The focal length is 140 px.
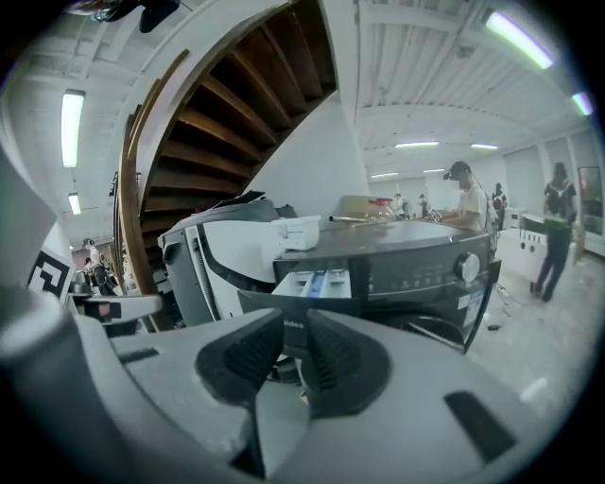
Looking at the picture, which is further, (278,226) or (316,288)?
(278,226)

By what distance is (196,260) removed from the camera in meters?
0.56

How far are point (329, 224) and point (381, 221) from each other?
2.650ft

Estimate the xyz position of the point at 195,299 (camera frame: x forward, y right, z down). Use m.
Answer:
(0.596, -0.503, 0.285)

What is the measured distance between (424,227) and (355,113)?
236.5 cm

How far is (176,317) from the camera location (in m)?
1.18

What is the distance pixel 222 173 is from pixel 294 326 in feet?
5.45

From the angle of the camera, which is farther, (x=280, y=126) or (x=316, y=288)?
(x=280, y=126)

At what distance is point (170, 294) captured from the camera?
1194mm

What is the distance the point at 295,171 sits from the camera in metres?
1.65

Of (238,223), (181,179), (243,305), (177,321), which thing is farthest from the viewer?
(177,321)

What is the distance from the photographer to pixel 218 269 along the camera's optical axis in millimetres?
561

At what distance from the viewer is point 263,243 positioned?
598mm

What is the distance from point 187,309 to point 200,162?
116.1cm

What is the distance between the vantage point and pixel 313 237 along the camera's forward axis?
418 millimetres

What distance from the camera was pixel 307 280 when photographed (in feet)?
1.19

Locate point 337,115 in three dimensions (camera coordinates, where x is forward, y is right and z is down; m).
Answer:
(1.418, 0.524, -1.592)

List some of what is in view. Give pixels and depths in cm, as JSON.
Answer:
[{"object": "drawer", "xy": [316, 282], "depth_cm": 32.9}]
